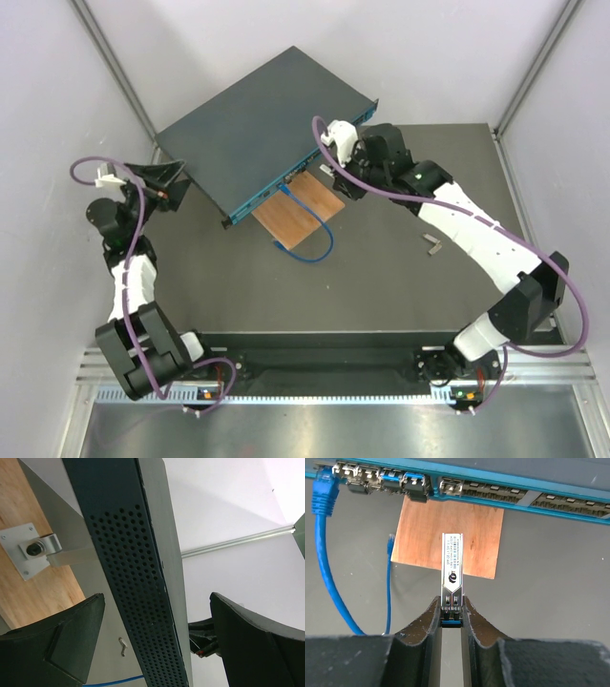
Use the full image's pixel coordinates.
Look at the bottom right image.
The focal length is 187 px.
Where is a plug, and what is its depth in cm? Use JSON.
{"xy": [452, 560], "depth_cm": 12.1}
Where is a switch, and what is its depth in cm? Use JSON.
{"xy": [510, 494], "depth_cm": 12.9}
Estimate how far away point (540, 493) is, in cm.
12.2
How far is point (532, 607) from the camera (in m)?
0.410
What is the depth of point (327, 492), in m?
0.127
